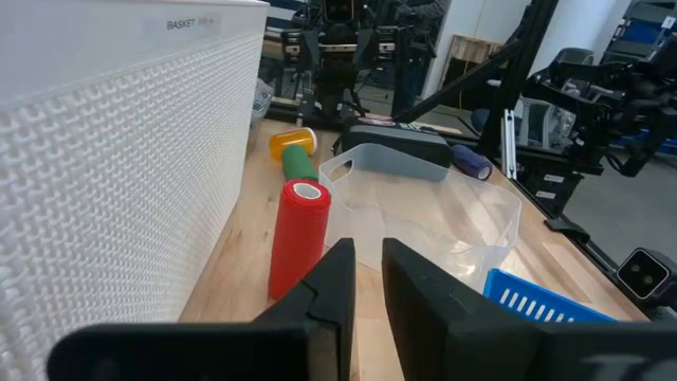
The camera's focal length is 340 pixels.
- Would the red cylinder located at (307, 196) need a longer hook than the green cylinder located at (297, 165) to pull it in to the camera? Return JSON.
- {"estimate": "no"}
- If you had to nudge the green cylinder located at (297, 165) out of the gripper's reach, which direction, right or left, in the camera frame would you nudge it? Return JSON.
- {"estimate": "left"}
